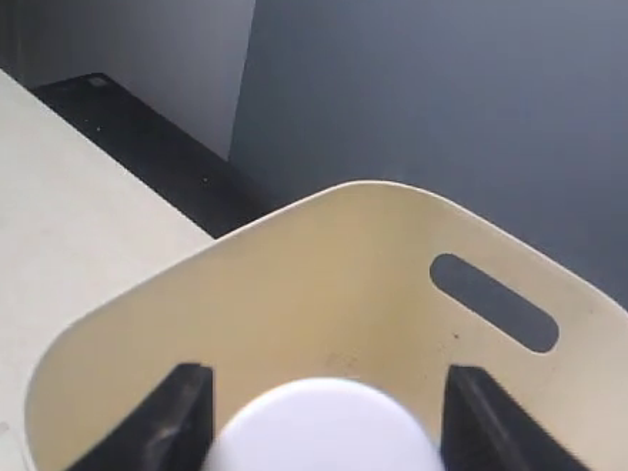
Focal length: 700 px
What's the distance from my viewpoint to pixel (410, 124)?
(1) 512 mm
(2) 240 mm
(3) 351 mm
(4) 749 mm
4
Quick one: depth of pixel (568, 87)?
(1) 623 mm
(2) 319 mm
1
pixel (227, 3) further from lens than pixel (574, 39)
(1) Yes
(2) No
1
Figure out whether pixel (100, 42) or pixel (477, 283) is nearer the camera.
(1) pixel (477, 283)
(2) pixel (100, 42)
1
